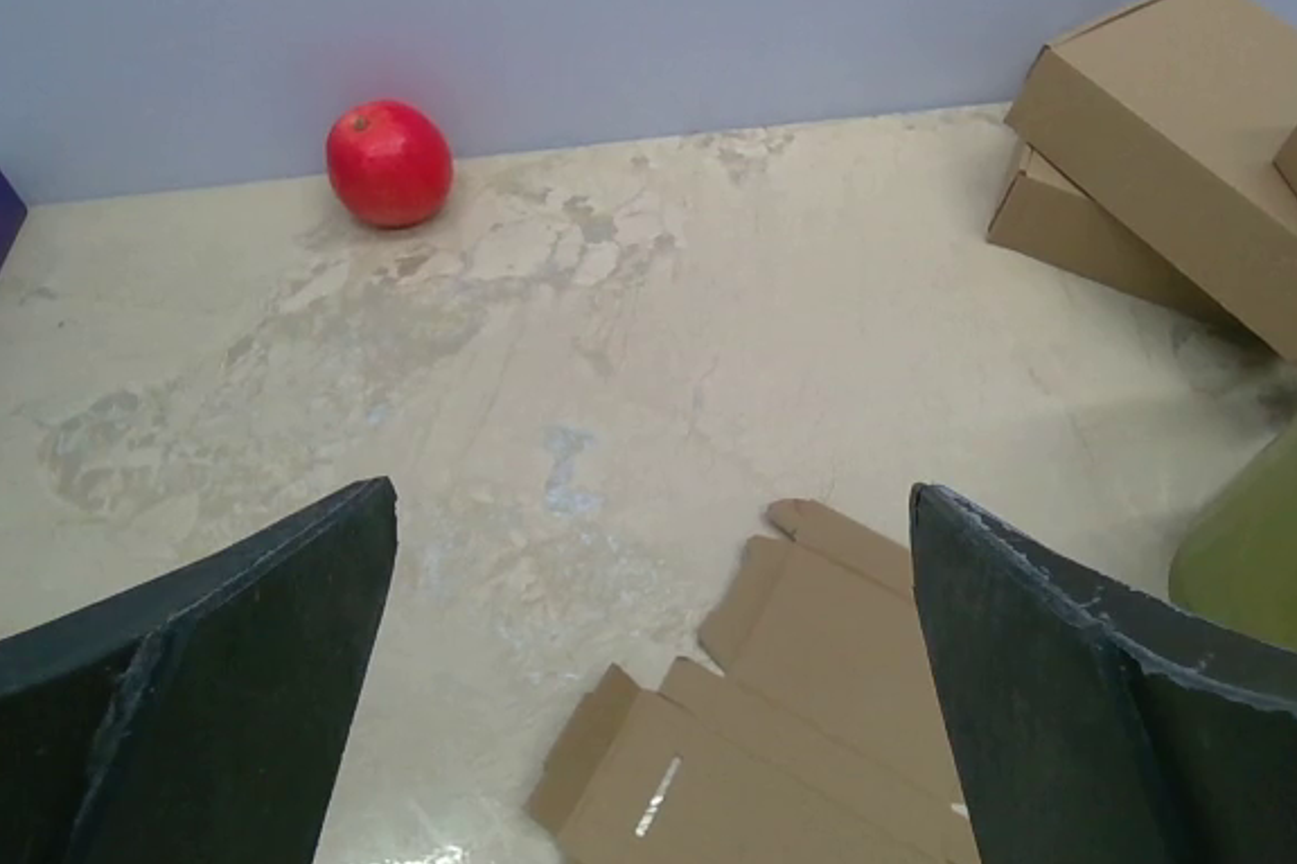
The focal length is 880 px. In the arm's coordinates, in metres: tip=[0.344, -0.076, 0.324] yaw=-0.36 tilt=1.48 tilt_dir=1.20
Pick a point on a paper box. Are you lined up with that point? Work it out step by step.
Paper box: pixel (797, 734)
Spot straight below the gripper: (623, 819)
Offset right in the picture ≈ 0.083 m
Offset up in the picture ≈ 0.038 m
Picture right, in the arm's axes = (cos(yaw), sin(yaw)) = (cos(-0.36), sin(-0.36)) = (0.936, -0.352)
Picture up, in the arm's axes = (-sin(yaw), cos(yaw)) = (0.352, 0.936)
Move = offset right × picture right + offset up × picture up = 0.083 × (0.936, -0.352) + 0.038 × (0.352, 0.936) = (0.091, 0.006) m
New position = tip + move = (0.344, -0.076) + (0.091, 0.006) = (0.435, -0.070) m
Distance to move = √(0.091² + 0.006²) = 0.091 m
Lined up (within 0.02 m)? 0.091 ≥ 0.02, so no
